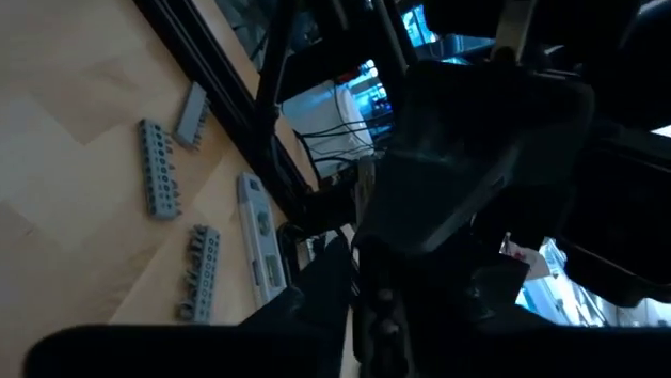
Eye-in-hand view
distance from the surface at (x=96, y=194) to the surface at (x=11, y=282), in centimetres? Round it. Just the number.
7
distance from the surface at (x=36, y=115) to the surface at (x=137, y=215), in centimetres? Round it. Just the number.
9
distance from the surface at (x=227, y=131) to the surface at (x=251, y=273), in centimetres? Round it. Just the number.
17
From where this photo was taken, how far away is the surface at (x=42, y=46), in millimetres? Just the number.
240
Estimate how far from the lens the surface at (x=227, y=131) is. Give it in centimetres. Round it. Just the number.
42
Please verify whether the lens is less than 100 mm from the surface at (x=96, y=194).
No.
